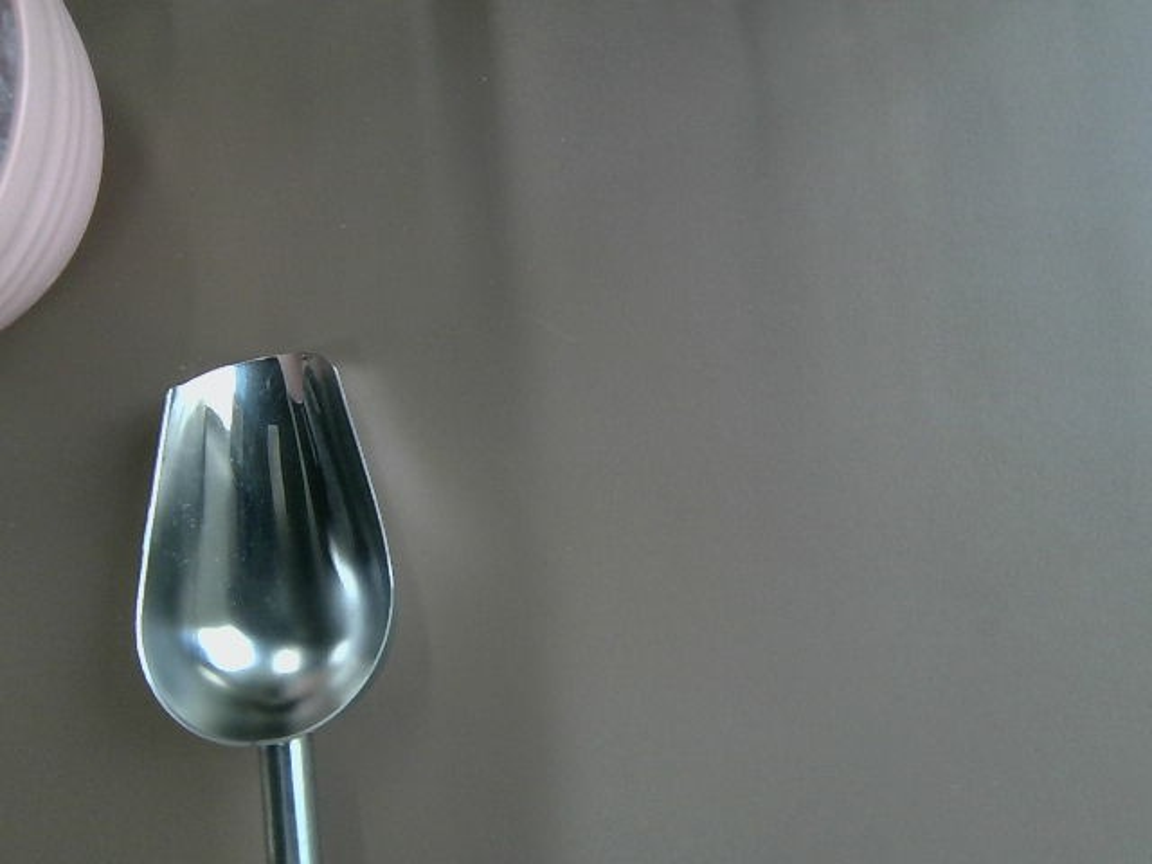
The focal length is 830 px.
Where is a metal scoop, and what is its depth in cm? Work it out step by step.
Location: (265, 571)
Endpoints: (140, 592), (388, 619)
Apparent span = √((388 - 140)² + (619 - 592)²) = 249 px
Real span ≈ 9.6 cm
Distance from the camera = focal length · real span / apparent span = 830 · 9.6 / 249 = 32.0 cm
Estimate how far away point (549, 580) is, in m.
0.34
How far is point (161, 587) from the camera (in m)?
0.31
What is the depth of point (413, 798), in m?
0.34
